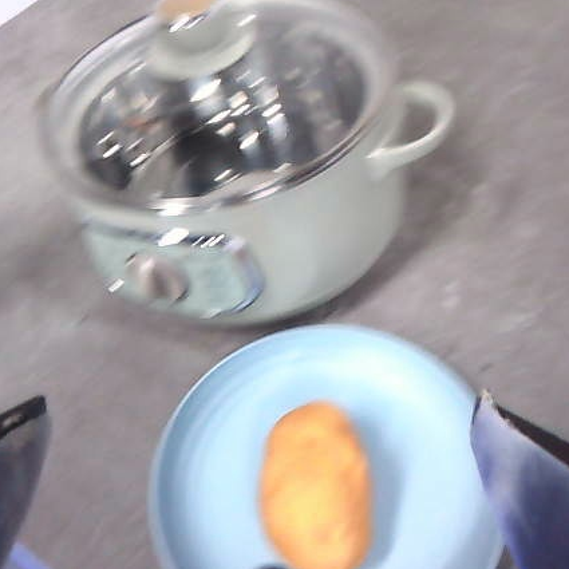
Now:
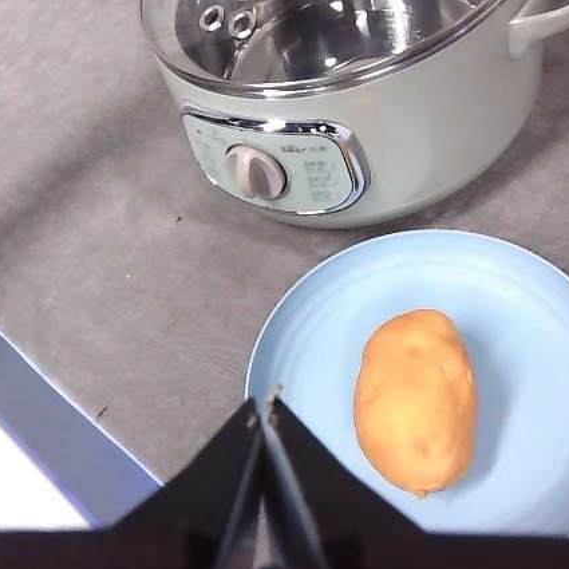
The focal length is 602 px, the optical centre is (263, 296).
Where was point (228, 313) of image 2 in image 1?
[132, 414]
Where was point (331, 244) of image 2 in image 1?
[231, 341]
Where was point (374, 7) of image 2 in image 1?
[262, 129]
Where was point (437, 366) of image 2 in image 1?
[331, 455]
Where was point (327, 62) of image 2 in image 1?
[219, 178]
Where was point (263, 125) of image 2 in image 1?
[161, 236]
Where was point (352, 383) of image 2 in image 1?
[256, 477]
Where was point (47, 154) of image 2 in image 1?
out of view
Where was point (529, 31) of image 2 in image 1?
[386, 162]
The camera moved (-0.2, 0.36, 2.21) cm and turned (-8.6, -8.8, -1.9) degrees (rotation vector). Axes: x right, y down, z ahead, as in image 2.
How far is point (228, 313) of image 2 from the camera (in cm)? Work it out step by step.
Same point in image 1: (132, 414)
Lens distortion: small
Corrected for the turn = (132, 414) rotated by (8.6, 8.8, 1.9) degrees = (226, 318)
Disparity in y = 318 - 313 = 5 px, too small to triangulate
Estimated depth ~ 41.7 cm
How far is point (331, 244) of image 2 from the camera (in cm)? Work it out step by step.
Same point in image 1: (231, 341)
Lens distortion: small
Corrected for the turn = (231, 341) rotated by (8.6, 8.8, 1.9) degrees = (324, 251)
Disparity in x = 324 - 331 = -7 px, too small to triangulate
Estimated depth ~ 42.1 cm
